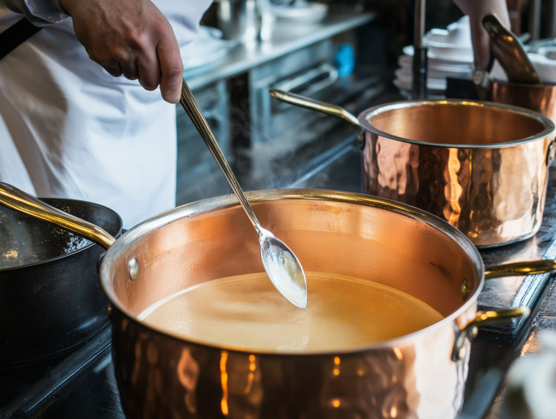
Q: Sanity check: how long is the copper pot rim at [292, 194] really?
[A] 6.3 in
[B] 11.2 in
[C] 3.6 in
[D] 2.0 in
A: B
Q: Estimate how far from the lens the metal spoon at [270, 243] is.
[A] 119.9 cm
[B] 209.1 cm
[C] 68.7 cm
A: C
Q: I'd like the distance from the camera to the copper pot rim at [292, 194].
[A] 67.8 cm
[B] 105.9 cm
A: A
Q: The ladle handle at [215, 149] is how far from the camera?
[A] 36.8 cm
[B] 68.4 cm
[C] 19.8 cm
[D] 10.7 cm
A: B
